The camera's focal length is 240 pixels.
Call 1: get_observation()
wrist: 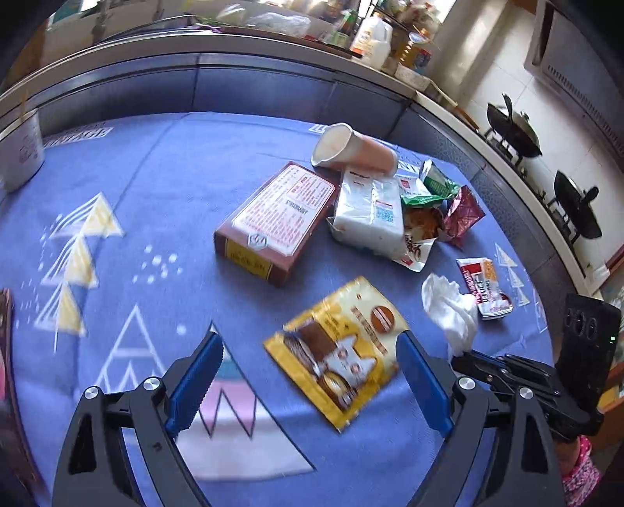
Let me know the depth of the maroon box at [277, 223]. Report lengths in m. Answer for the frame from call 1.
The depth is 0.173 m.
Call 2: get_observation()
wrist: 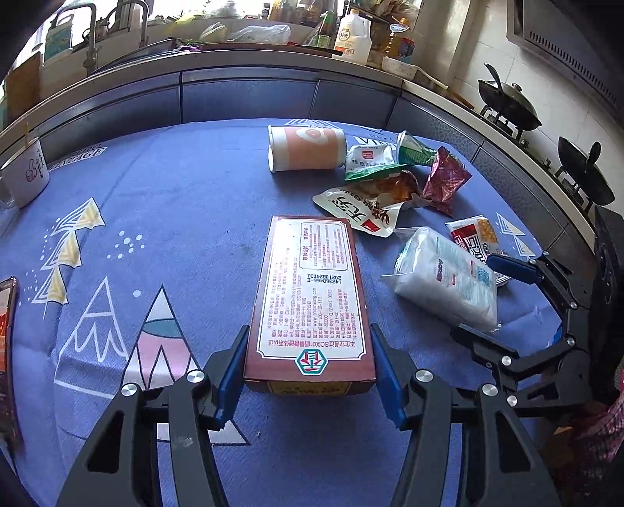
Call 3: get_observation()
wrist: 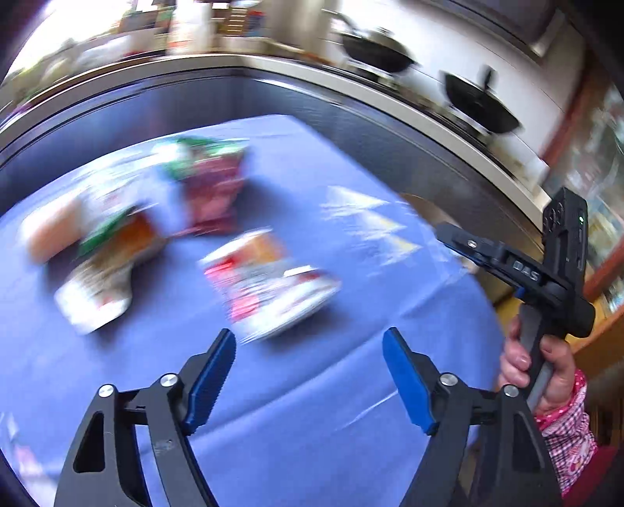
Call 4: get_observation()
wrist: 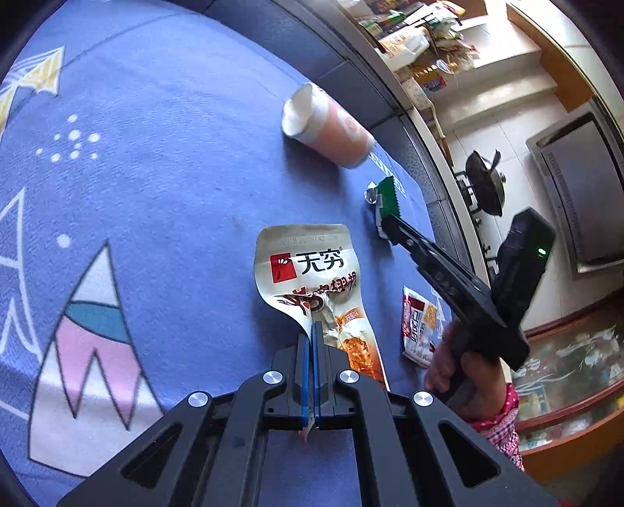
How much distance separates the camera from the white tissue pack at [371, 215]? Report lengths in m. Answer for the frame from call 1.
I'd say 0.197 m.
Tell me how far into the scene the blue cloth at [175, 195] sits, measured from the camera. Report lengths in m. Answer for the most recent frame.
The depth is 0.100 m.
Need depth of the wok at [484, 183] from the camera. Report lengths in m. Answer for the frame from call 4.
It's 0.703 m away.
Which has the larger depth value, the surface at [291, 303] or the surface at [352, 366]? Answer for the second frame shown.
The surface at [291, 303], I'd say.
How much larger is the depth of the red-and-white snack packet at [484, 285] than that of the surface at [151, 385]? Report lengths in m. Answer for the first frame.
Close to 0.183 m.
